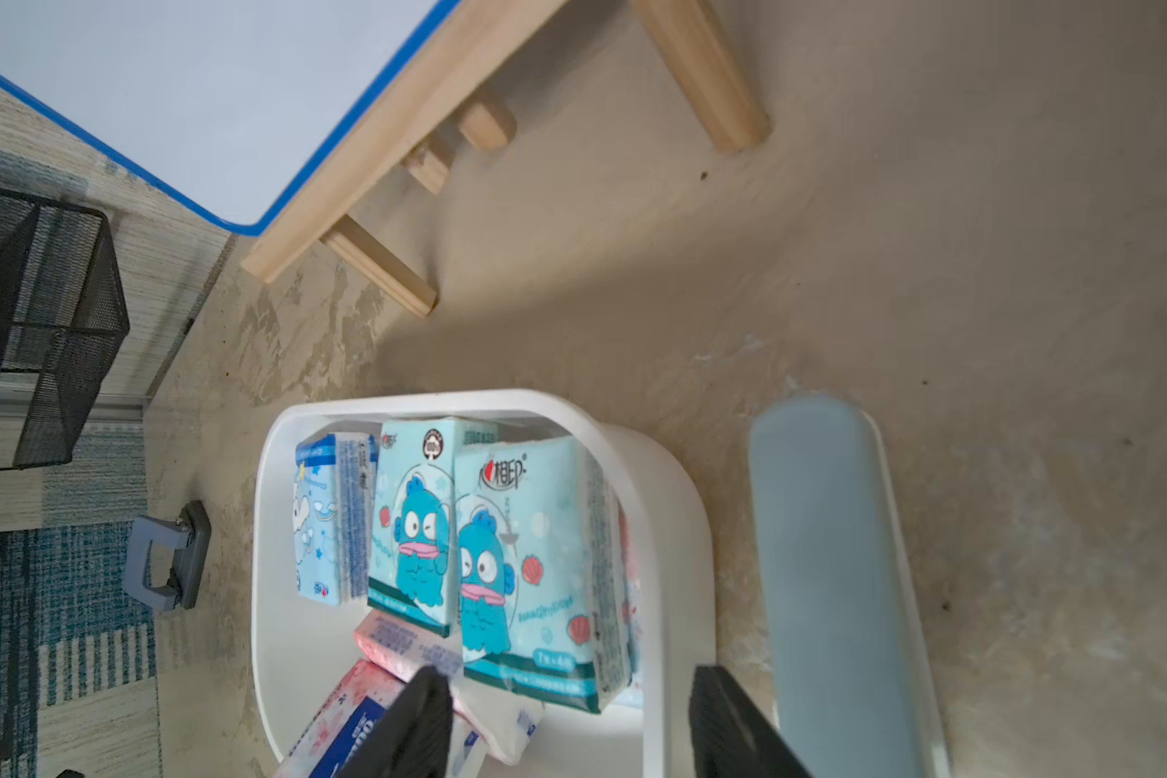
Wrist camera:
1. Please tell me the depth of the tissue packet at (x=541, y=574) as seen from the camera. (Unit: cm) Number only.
14
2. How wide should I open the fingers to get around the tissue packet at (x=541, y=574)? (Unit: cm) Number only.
6
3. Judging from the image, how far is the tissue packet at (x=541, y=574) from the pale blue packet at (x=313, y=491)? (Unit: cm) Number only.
14
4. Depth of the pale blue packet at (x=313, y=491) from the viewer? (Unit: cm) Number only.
23
